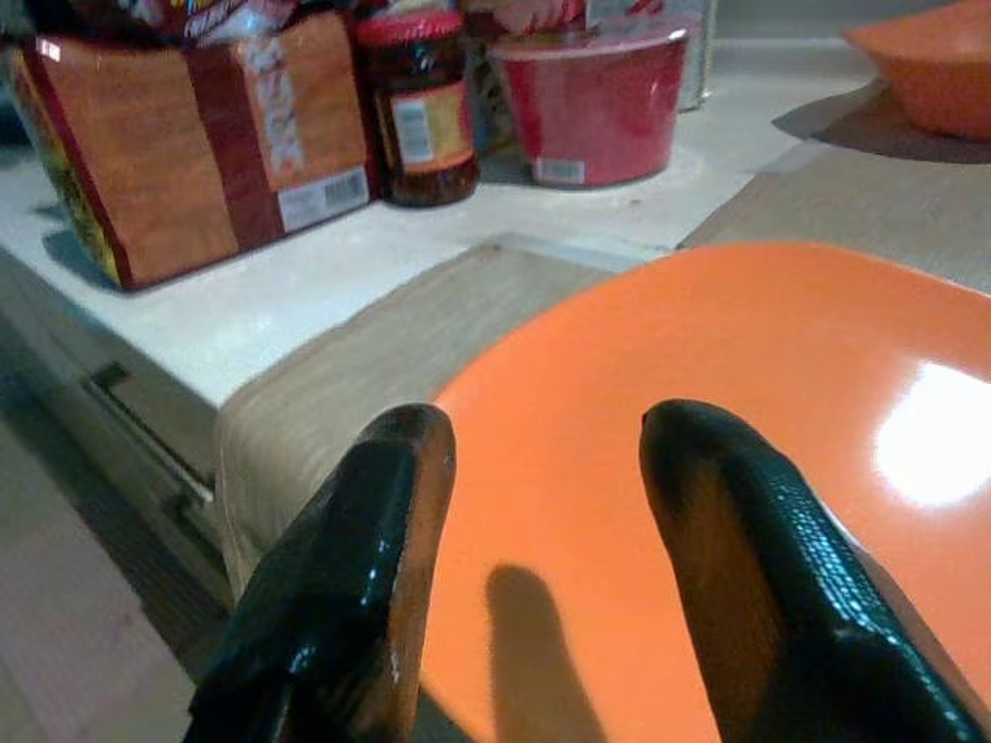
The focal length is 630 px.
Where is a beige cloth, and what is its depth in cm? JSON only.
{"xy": [287, 426], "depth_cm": 23.0}
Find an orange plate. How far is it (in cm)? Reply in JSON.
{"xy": [855, 356], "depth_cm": 21.2}
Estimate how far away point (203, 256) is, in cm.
34.7
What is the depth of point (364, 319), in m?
0.28
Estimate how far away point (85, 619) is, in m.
0.97
